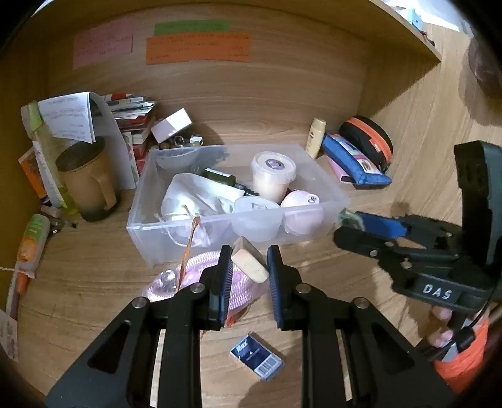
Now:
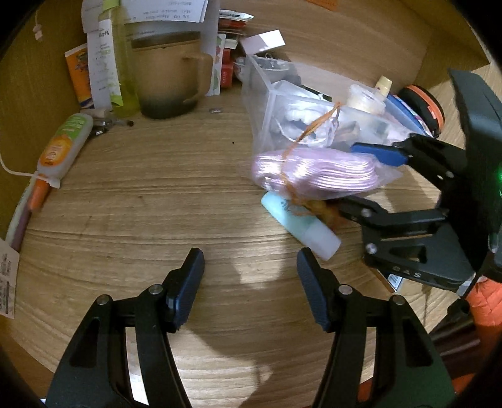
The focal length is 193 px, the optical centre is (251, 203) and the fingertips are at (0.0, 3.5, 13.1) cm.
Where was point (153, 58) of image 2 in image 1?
[71, 180]
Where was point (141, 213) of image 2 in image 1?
[81, 306]
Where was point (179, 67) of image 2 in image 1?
[91, 184]
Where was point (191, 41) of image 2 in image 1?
[93, 160]
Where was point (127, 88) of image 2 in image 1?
[67, 194]
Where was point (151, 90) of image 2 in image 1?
[79, 202]
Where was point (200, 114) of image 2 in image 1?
[120, 215]
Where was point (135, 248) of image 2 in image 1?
[79, 329]
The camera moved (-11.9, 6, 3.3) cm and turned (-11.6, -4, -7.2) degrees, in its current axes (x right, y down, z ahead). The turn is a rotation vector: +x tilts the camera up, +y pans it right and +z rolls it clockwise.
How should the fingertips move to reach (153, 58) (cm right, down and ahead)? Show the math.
In image 1: (71, 180)
Lens distortion: too large to triangulate
Depth ≈ 14.6 cm
Right of the camera ≈ -10.7 cm
Down from the camera ≈ -15.8 cm
Offset = (right, down, depth) - fingertips = (-10.7, -15.8, 14.6) - (0.0, 3.5, 13.1) = (-10.7, -19.3, 1.5) cm
Between the fingers? no
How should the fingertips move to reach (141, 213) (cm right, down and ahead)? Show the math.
In image 1: (81, 306)
Lens distortion: too large to triangulate
Depth ≈ 13.9 cm
Right of the camera ≈ -9.0 cm
Down from the camera ≈ 0.8 cm
Offset = (right, down, depth) - fingertips = (-9.0, 0.8, 13.9) - (0.0, 3.5, 13.1) = (-9.0, -2.7, 0.8) cm
Between the fingers? no
